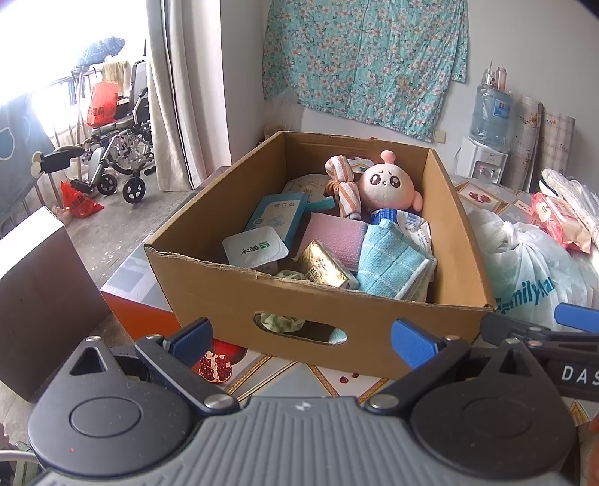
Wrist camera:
What's the distance to the gold pack seen at (323, 265) from the camera position?
(A) 15.7 cm
(B) 31.0 cm
B
Based on this photo, what's the distance between the pink plush doll seen at (388, 185) and the open cardboard box seen at (375, 329)?
(A) 122.6 cm
(B) 30.9 cm
(C) 61.6 cm
(D) 244.0 cm
B
Which lies at the greater depth: the sealed white cup seen at (255, 248) or the open cardboard box seen at (375, 329)?
(A) the open cardboard box
(B) the sealed white cup
B
Assess if the striped rolled cloth seen at (342, 182) is at a larger distance from the camera than the pink cloth seen at (333, 235).
(A) No
(B) Yes
B
